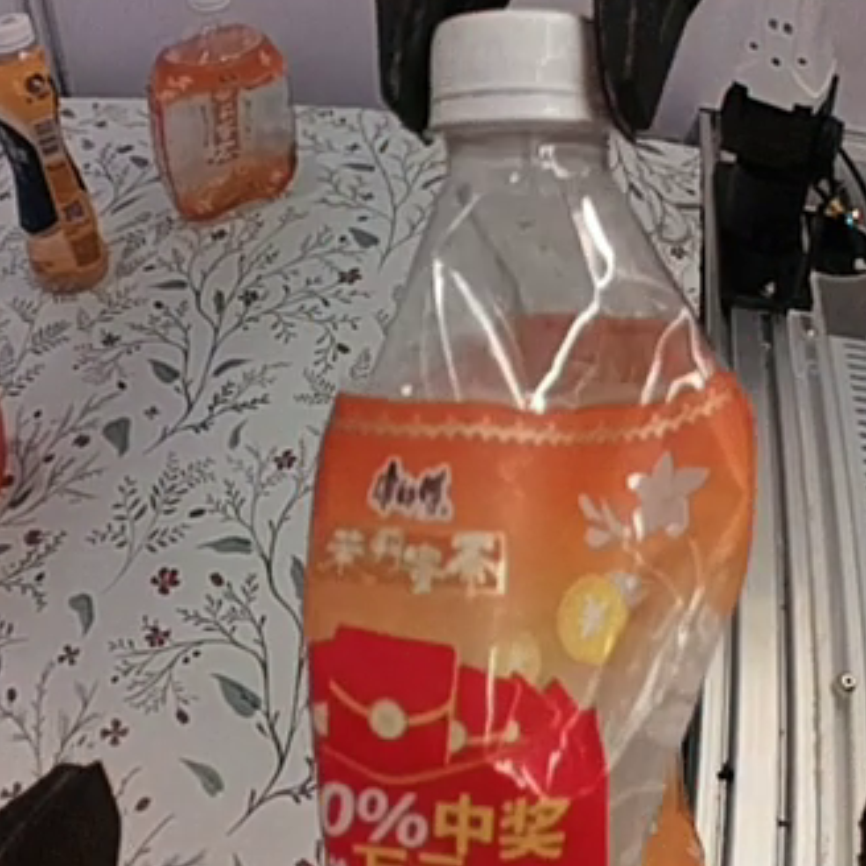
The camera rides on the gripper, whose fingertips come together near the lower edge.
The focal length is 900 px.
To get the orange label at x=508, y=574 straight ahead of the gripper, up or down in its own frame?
up
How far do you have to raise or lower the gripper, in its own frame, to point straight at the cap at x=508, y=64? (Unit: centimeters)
7.4 centimeters up
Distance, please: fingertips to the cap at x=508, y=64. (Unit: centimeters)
9.9 centimeters
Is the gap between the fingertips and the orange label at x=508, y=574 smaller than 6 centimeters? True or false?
true
